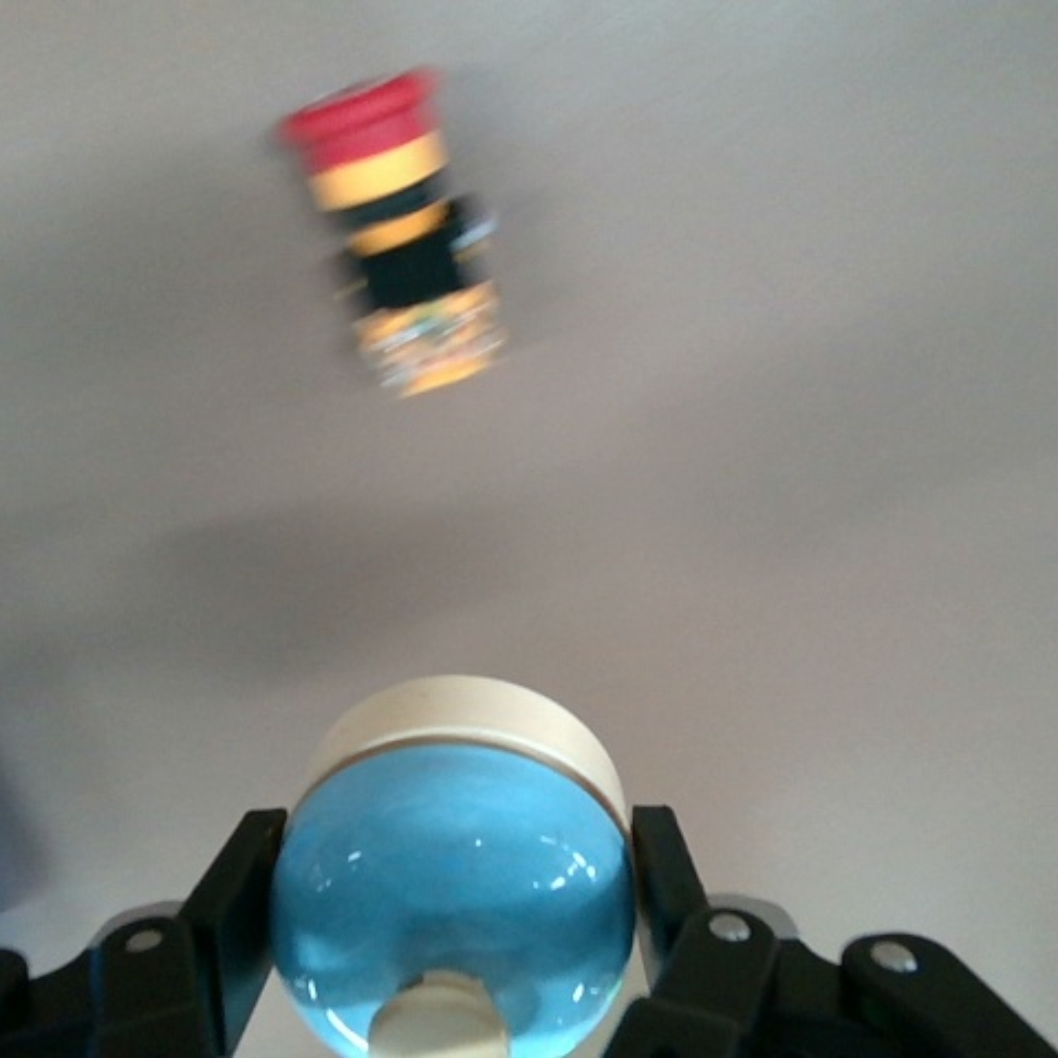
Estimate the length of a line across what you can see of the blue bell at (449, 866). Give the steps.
Physical size ~ 5.5 cm
Opposite edges: (276, 866), (633, 866)
Apparent size = 633 - 276 = 357 px
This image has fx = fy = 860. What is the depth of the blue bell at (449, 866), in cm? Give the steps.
Distance = focal length * physical size / apparent size = 860 * 5.5 / 357 = 13.2 cm
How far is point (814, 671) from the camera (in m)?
0.335
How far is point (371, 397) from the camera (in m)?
0.267
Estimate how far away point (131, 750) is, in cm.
31.8
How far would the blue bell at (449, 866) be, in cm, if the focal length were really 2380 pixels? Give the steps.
Distance = focal length * physical size / apparent size = 2380 * 5.5 / 357 = 36.7 cm
